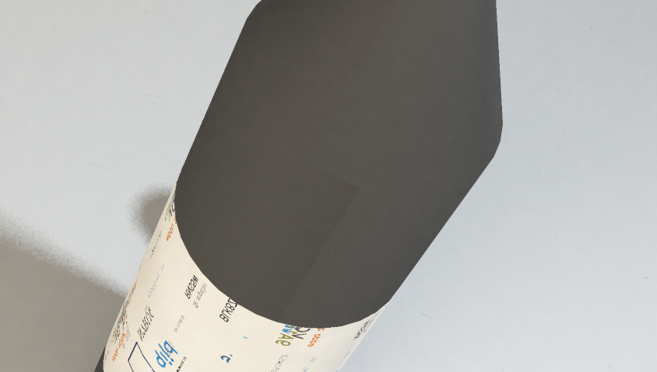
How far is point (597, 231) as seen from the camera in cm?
73.7

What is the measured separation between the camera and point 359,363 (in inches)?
24.66

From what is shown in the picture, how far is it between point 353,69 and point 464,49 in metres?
0.032

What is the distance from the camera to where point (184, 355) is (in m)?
0.465

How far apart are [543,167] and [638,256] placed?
74 mm

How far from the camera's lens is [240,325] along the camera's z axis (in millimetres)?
439

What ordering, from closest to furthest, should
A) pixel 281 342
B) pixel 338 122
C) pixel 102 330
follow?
pixel 338 122 < pixel 281 342 < pixel 102 330

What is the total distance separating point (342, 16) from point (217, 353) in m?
0.145

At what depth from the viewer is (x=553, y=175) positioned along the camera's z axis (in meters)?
0.752

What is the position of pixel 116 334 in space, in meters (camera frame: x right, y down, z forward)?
(-0.084, 0.059, 0.514)

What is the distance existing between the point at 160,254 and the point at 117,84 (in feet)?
0.781

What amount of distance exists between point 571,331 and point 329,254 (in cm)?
31.6

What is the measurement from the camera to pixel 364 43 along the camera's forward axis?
36.3 centimetres

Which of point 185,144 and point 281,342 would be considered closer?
point 281,342

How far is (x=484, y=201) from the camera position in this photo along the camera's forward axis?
72.0 cm

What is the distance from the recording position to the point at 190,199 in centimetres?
43.0

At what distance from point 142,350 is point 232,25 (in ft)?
0.954

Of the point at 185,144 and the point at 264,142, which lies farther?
the point at 185,144

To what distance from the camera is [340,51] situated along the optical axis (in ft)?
1.200

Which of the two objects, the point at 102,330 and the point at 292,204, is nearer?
the point at 292,204

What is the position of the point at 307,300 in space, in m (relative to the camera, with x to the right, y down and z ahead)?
(-0.007, 0.037, 0.422)

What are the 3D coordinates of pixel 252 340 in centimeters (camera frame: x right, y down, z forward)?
(-2.6, 5.3, 44.3)

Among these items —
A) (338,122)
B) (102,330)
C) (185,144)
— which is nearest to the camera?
(338,122)
